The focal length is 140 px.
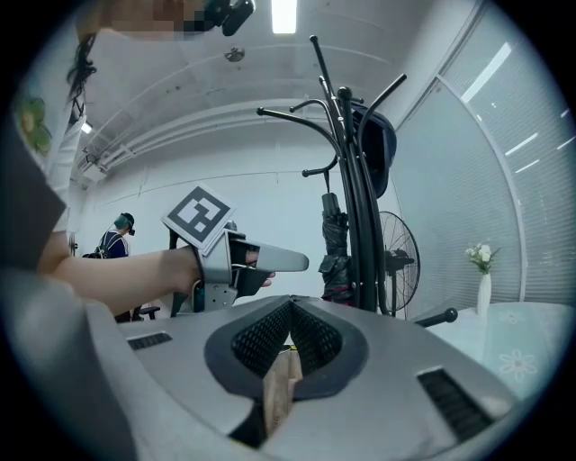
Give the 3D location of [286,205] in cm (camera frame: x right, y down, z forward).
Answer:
(-2.9, -27.1, 161.2)

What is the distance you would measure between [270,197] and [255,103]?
1.171 metres

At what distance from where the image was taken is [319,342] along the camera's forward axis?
6.7cm

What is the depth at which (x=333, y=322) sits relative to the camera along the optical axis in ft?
0.210

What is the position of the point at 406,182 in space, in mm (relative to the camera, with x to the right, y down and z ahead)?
(1291, -507, 1179)

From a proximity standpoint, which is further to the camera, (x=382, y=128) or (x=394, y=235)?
(x=394, y=235)

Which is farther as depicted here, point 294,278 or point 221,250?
point 294,278

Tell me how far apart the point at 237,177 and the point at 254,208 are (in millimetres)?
526

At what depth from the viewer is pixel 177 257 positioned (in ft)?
0.476

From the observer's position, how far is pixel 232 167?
1.727 meters

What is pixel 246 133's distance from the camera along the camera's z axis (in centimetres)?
177.8

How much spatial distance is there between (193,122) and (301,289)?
2.505m

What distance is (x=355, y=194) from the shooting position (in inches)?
9.76

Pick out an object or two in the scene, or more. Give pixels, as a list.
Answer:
- umbrella (336, 248)

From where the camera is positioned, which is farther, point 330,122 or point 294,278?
point 294,278

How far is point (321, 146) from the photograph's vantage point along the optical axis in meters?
1.836

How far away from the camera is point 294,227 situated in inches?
61.08

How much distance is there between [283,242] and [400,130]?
1.934 m
